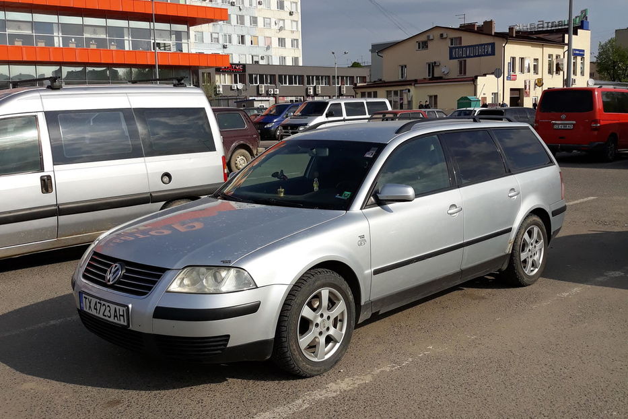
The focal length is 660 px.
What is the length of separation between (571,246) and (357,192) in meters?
4.39

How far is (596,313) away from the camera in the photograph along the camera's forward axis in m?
5.40

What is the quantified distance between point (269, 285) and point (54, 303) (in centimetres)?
292

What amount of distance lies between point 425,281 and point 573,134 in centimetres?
1511

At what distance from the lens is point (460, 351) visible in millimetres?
4570

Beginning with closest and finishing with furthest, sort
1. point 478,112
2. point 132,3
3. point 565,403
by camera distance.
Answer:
point 565,403 < point 478,112 < point 132,3

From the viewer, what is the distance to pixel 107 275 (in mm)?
4125

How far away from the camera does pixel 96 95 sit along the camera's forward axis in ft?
24.3

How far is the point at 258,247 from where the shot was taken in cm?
397

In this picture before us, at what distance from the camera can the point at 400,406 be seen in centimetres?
373

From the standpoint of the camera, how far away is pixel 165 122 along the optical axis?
7910 mm

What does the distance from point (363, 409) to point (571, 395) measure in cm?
123

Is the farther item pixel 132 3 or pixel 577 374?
pixel 132 3

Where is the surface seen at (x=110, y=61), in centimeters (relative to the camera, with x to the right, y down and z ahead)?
(-1410, -1021, 4569)

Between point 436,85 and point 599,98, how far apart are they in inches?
1478

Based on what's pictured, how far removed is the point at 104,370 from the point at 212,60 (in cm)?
4994

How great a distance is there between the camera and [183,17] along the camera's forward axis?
50.3m

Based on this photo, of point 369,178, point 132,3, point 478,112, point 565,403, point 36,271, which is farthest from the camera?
point 132,3

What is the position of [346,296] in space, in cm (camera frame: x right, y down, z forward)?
(22, 56, 431)

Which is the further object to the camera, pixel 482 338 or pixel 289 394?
pixel 482 338

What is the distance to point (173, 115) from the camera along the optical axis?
316 inches

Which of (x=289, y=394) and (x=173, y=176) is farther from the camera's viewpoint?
(x=173, y=176)

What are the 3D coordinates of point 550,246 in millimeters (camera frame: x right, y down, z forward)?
(2885, 447, 8047)
